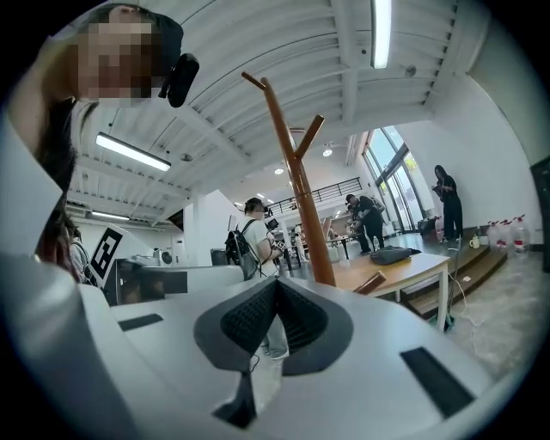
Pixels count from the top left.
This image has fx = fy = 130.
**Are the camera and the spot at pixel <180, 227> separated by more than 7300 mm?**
No

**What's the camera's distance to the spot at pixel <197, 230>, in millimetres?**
Approximately 2699 mm

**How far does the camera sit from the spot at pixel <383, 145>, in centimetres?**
Approximately 380.3 cm

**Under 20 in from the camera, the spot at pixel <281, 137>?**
Yes

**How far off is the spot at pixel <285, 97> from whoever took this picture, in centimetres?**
Approximately 136.8 cm

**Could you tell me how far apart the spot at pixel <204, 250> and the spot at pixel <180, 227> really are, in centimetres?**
Approximately 249.0 cm

